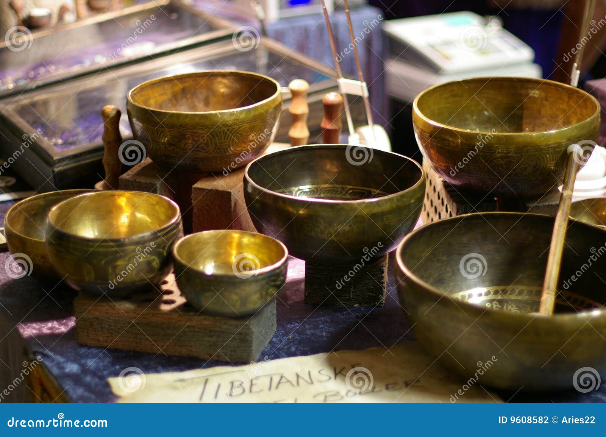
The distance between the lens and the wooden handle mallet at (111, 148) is 113.8 cm.
